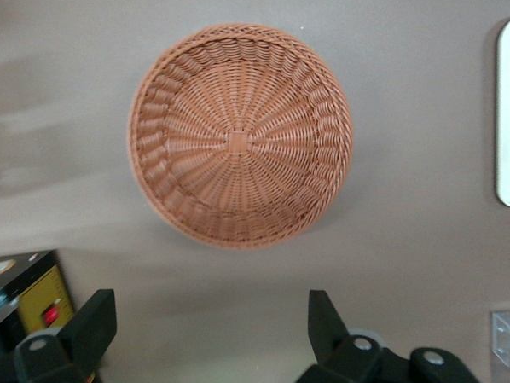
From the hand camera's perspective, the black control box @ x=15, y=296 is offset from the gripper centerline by 14.0 centimetres down.
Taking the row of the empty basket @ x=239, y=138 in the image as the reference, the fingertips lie below it.
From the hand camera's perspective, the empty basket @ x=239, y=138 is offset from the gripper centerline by 7.2 centimetres up.
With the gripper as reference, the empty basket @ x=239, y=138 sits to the right.
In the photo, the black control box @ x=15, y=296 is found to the left of the gripper.
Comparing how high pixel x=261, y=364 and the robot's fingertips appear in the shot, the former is lower.
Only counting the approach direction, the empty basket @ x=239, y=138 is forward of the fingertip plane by 32.4 centimetres.
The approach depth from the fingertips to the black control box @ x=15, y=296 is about 26.8 centimetres.
